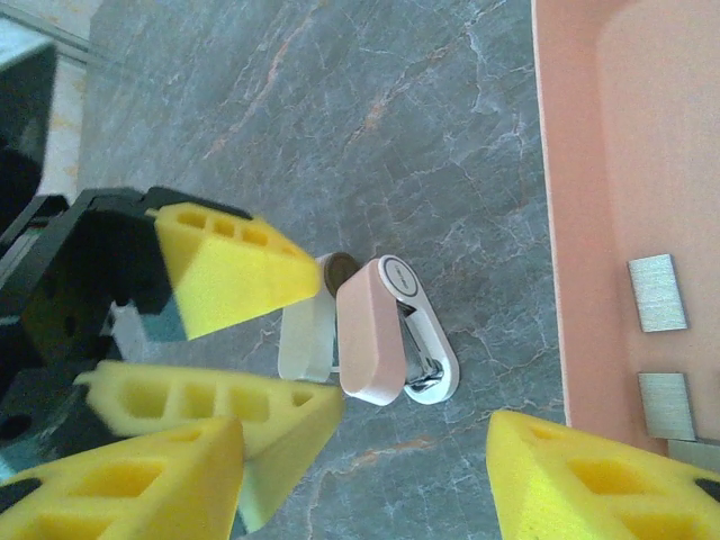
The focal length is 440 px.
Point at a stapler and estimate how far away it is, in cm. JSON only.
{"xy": [394, 348], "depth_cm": 16.8}
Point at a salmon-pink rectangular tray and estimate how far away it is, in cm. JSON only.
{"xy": [628, 70], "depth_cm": 15.4}
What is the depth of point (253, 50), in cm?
32.7
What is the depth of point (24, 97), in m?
0.097
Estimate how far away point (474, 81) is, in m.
0.198
